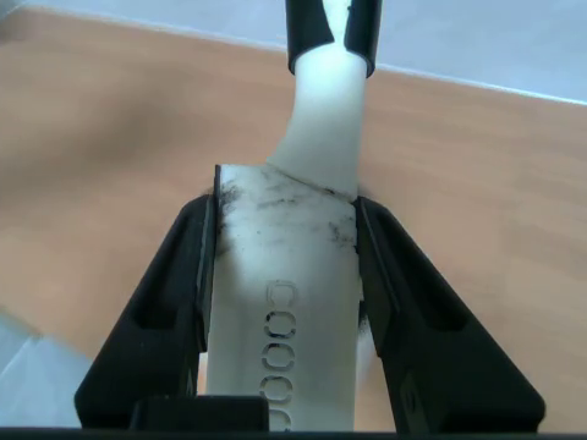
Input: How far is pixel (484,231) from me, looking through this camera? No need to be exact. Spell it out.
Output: twenty inches
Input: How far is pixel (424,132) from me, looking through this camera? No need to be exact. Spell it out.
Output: twenty-four inches
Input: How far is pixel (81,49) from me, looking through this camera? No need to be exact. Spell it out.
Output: thirty-five inches
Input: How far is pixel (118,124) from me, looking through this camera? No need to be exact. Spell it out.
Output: twenty-eight inches
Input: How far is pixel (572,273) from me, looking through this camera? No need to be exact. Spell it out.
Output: nineteen inches
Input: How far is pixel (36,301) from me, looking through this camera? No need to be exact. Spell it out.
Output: nineteen inches
